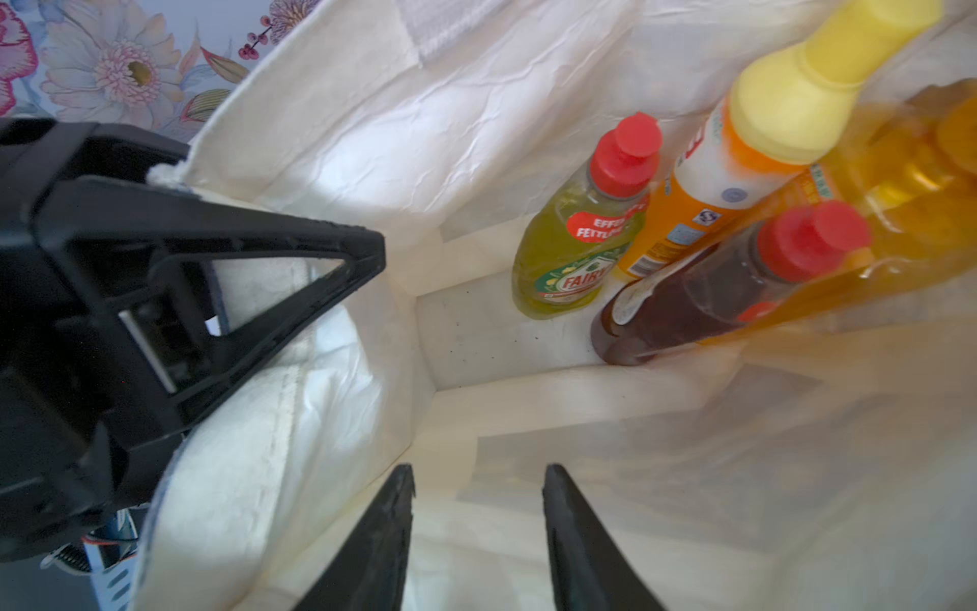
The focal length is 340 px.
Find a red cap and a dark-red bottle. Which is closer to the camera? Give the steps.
Red cap: pixel (626, 156), depth: about 15.1 cm
Dark-red bottle: pixel (693, 302), depth: about 18.9 cm
Depths: 15.1 < 18.9
Closer to the camera: red cap
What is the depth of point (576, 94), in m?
0.185
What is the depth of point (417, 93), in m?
0.119
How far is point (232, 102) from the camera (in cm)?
8.9
